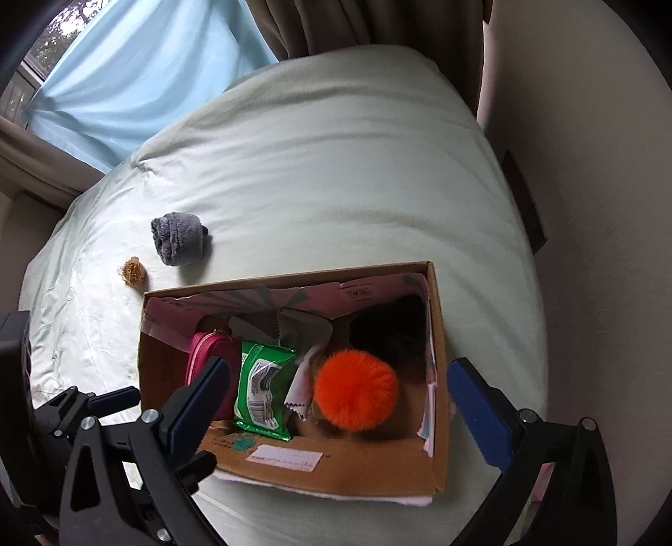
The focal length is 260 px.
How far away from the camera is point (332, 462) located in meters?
0.178

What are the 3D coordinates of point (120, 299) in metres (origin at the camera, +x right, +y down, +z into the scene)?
(-0.451, 0.028, 0.400)

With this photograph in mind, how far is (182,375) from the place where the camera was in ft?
0.881

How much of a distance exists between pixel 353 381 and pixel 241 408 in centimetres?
11.8

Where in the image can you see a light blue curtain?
(138, 80)

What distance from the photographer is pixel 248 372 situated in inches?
8.83

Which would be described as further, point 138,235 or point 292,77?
point 138,235

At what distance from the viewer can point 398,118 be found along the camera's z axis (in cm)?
32.0

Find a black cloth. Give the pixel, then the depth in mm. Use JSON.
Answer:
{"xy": [388, 323], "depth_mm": 231}

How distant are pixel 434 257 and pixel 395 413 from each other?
0.531 ft

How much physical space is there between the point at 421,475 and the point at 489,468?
0.114 meters

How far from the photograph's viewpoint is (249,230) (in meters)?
0.335

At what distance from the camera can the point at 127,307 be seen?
0.385 meters

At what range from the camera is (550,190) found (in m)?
0.332

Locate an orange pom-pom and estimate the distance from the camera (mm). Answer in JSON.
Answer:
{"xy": [355, 390], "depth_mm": 191}

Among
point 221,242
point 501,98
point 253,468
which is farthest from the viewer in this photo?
point 501,98

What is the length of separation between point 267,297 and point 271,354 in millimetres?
57

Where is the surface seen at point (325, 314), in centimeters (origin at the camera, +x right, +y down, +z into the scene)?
(-1.1, 2.9, 25.7)

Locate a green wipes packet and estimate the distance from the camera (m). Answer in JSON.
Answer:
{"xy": [262, 388], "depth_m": 0.223}

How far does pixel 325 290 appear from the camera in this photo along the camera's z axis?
0.663 ft

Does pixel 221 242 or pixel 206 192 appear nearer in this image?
pixel 221 242

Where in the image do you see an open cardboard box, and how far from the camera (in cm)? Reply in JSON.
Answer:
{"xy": [336, 466], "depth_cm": 17.2}

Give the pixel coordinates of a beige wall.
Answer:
(588, 210)
